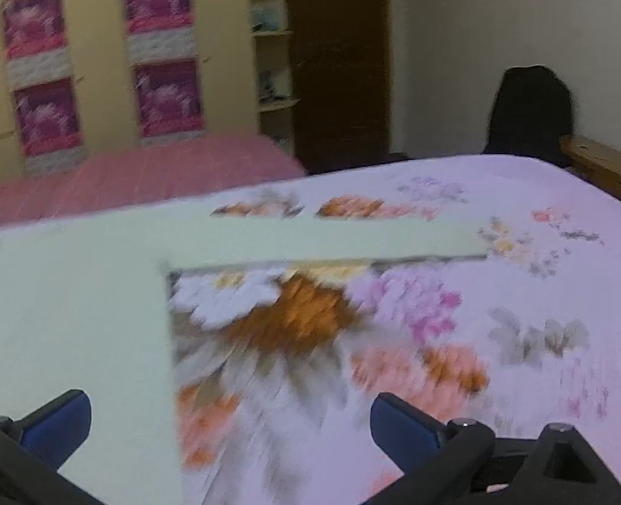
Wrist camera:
Seen from the camera, the dark chair at (530, 112) lies at a depth of 2.071 m.
Measured from the camera, the point at (190, 474) is 0.253 m away.
Taking the point at (151, 318) as the reference, the point at (349, 8) is farther away by 2.578 m.
From the lens, the lilac flowered cover at (485, 333) is about 0.375 m away.
